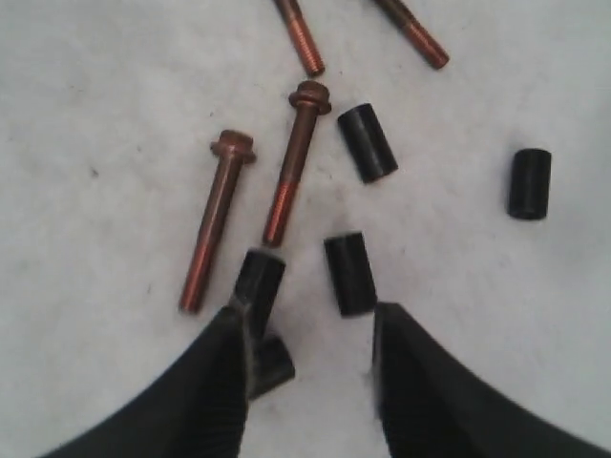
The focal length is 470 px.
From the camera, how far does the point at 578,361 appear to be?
0.239 m

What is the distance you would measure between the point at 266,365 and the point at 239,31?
0.140m

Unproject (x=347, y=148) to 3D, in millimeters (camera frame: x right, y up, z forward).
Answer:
(19, 27, 214)

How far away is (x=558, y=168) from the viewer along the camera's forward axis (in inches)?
9.73

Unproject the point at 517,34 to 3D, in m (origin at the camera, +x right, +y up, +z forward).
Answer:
(0.111, 0.091, 0.250)

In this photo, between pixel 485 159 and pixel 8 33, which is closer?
pixel 8 33

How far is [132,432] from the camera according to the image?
0.067m

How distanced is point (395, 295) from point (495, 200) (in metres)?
0.071

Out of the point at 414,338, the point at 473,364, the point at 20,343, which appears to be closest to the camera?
the point at 414,338

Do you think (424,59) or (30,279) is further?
(424,59)

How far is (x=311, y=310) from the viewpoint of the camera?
0.201m

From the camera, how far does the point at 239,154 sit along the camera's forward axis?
0.610ft

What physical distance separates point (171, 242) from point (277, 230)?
4.2 centimetres

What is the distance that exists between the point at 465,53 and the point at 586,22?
0.278ft

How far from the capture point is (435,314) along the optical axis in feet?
0.716

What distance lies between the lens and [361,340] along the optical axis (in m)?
0.206

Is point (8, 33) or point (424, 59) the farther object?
point (424, 59)

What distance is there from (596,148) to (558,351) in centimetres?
11.0

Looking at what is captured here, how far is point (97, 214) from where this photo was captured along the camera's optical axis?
18.0 centimetres

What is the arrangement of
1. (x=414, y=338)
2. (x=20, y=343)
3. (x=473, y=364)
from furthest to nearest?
(x=473, y=364), (x=20, y=343), (x=414, y=338)

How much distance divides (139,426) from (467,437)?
0.046m

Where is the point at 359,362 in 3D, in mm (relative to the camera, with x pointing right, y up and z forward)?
(23, -67, 205)

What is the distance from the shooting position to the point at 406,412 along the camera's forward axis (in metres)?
0.090
